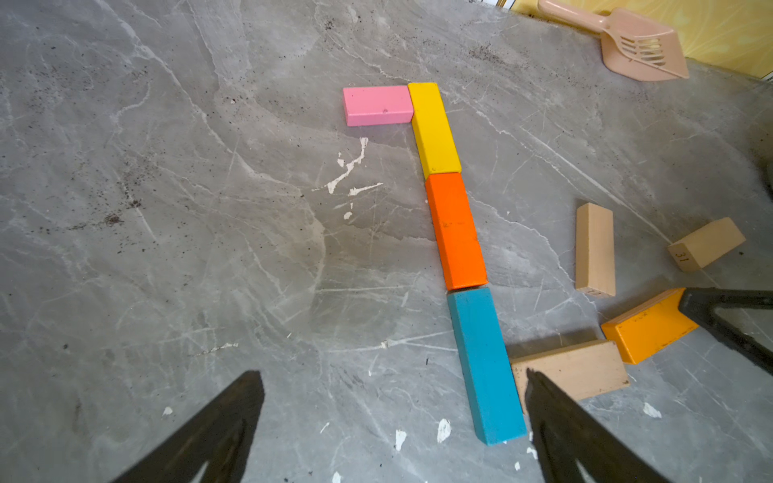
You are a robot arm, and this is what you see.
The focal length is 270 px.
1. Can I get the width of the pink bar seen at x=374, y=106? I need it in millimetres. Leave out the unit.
32
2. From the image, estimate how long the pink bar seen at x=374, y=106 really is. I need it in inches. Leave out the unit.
2.4
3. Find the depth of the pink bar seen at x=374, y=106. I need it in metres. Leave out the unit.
0.237
